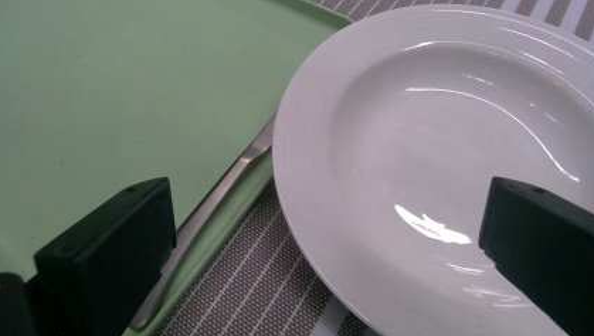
**Not the pixel distance, the real one: how far is the knife at pixel column 210, row 211 from the point at column 185, row 57?**
13.0 cm

**I'd like to know the distance between the point at column 450, row 238 and the point at column 322, row 173.**
7.8 cm

**depth from camera for the knife at pixel column 210, row 211**
18.5 cm

**What's the distance to the point at column 322, row 173 from the camera position?**
16.4 cm

**Is the point at column 253, row 302 at less than 7 cm from the camera?**
No

**I'd like the distance from the camera to the point at column 101, row 214.**
6.9 cm

**Tell me which of the point at column 185, row 57 and the point at column 109, row 271 is more distant from the lens.**
The point at column 185, row 57

